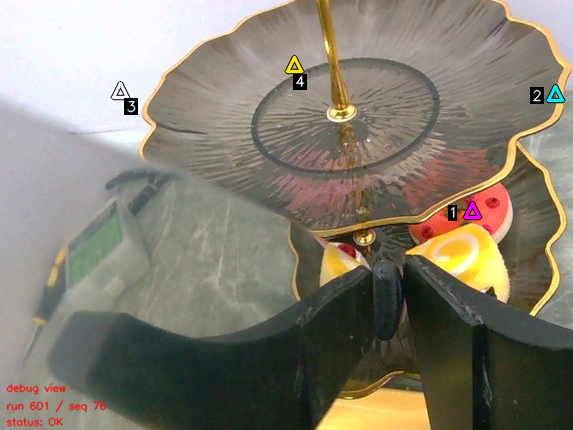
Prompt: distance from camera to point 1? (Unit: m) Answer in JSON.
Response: {"estimate_m": 0.243}

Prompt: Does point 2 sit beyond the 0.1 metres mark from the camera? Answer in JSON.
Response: {"estimate": true}

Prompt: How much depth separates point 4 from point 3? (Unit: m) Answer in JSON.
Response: {"estimate_m": 0.225}

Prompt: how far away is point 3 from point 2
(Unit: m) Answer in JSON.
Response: {"estimate_m": 0.451}

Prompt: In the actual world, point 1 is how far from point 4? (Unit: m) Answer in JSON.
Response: {"estimate_m": 0.145}

